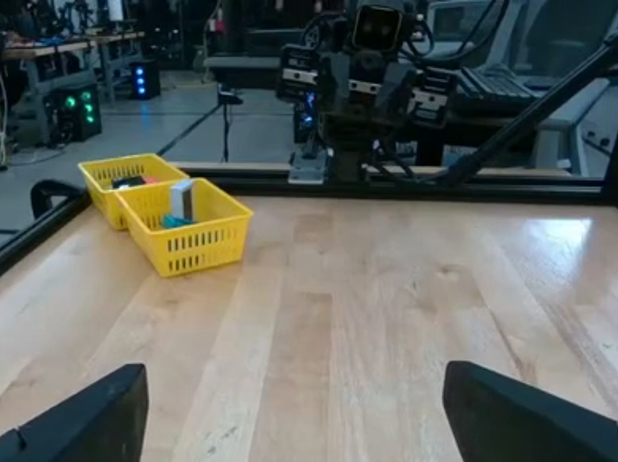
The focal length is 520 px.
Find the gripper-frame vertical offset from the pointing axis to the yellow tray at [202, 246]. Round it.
Down by 0.08 meters.
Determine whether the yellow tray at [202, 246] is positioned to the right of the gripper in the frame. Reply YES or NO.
NO.
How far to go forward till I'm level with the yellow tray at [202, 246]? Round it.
0.41 meters.
